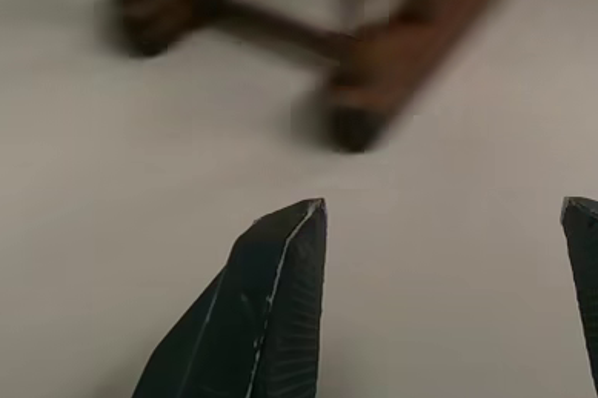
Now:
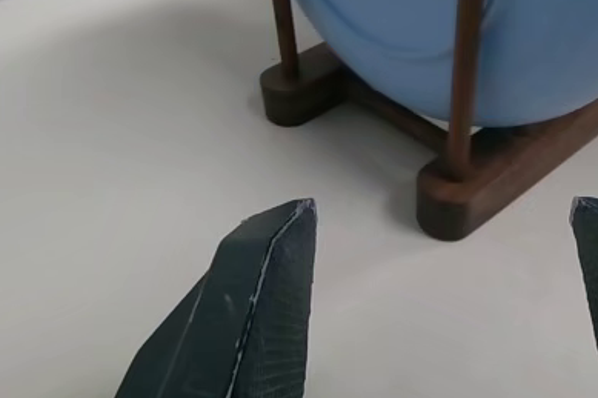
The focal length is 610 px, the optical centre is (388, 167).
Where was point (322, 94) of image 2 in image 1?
[185, 12]
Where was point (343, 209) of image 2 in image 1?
[240, 137]
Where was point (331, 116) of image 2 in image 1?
[200, 35]
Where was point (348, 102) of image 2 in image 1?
[216, 16]
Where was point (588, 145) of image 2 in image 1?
[482, 25]
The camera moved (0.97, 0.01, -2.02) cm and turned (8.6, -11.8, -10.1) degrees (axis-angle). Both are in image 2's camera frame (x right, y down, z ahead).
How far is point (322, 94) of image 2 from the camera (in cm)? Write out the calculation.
Match in image 1: (185, 12)
Lens distortion: small
Without the rotation = (185, 12) rotated by (-8.6, 11.8, 10.1) degrees = (341, 91)
Disparity in x = 341 - 322 = 19 px
Pixels from centre = 341 - 388 = -47 px
Depth = (focal length * move right - pixels from centre * move ahead) / disparity = (610 * 0.97 - (-47) * (-2.02)) / 19 = (591.7 - 94.94) / 19 = 496.76 / 19 = 26.1 cm
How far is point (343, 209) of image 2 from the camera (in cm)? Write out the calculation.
Match in image 1: (240, 137)
Lens distortion: small
Without the rotation = (240, 137) rotated by (-8.6, 11.8, 10.1) degrees = (367, 214)
Disparity in x = 367 - 343 = 24 px
Pixels from centre = 367 - 388 = -21 px
Depth = (focal length * move right - pixels from centre * move ahead) / disparity = (610 * 0.97 - (-21) * (-2.02)) / 24 = (591.7 - 42.42) / 24 = 549.28 / 24 = 22.9 cm
